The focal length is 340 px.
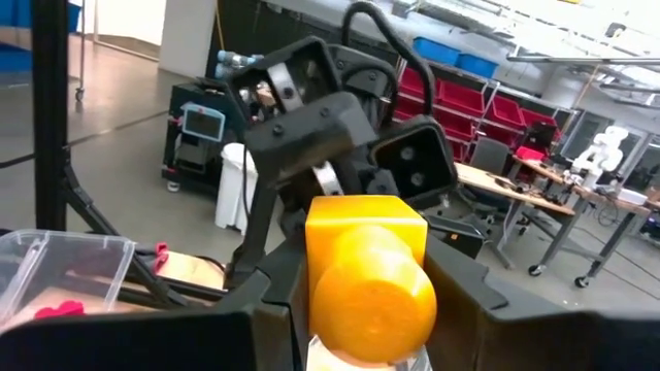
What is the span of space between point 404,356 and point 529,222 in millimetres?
4615

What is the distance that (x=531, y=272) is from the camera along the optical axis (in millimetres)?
3397

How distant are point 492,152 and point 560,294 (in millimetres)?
1640

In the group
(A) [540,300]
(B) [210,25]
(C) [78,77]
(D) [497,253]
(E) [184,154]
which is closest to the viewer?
(A) [540,300]

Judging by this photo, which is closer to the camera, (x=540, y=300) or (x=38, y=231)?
(x=540, y=300)

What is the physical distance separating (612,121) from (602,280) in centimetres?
243.5

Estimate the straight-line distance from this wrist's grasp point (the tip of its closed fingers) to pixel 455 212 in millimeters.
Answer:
4069

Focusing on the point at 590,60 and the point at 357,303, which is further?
the point at 590,60

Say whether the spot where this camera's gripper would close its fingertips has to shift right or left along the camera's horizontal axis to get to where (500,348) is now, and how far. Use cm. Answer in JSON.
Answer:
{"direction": "right", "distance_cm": 2.0}

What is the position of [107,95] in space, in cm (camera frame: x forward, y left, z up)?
(455.0, 308.8, 126.7)

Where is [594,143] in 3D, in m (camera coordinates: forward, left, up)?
(3.151, -2.514, 0.414)

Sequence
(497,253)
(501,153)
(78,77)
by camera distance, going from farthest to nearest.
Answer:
(78,77) > (501,153) > (497,253)

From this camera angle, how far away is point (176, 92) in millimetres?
2543

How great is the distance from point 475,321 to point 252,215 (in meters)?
0.562

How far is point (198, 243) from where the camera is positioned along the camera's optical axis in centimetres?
231.2

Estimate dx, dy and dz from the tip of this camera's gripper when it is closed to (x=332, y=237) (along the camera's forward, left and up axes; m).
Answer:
(-0.018, 0.010, 0.005)

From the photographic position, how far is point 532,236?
14.130 ft

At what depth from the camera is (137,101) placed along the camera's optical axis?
469.2cm

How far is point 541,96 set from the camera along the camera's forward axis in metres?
4.890

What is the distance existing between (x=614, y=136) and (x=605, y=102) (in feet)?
7.361

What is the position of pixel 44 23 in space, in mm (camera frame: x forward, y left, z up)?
(472, 410, 235)

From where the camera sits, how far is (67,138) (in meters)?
0.559

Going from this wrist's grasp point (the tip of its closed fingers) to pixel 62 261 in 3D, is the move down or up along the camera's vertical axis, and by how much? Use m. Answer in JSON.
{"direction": "down", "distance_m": 0.117}

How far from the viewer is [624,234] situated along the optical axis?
3340 mm

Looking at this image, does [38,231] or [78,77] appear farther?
[78,77]

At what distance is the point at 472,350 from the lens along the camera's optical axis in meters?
0.069

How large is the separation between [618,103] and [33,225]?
21.706ft
